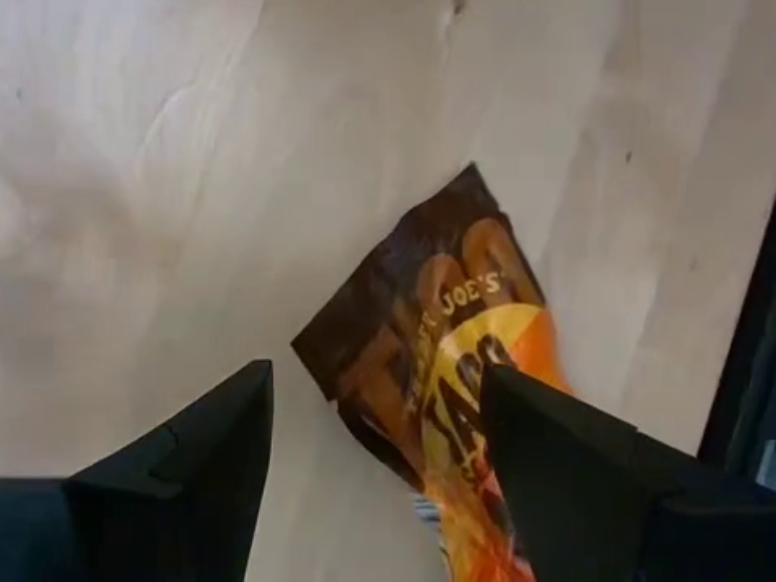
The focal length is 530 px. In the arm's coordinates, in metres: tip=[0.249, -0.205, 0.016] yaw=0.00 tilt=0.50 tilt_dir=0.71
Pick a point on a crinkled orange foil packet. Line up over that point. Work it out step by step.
Crinkled orange foil packet: at (435, 314)
Where the gripper would land: (328, 373)
Gap right in the picture ≈ 0.025 m
Gap up in the picture ≈ 0.014 m
Picture right, in the arm's axes = (cos(yaw), sin(yaw)) = (cos(0.00), sin(0.00)) = (1.000, 0.000)
Picture up, in the arm's axes = (-sin(yaw), cos(yaw)) = (0.000, 1.000)
Move = gap right × picture right + gap up × picture up = 0.025 × (1.000, 0.000) + 0.014 × (0.000, 1.000) = (0.025, 0.014) m
Target = tip + move = (0.249, -0.205) + (0.025, 0.014) = (0.274, -0.191) m
Length of the move = √(0.025² + 0.014²) = 0.029 m
Lined up before the move (within 0.02 m)? 0.029 ≥ 0.02, so no
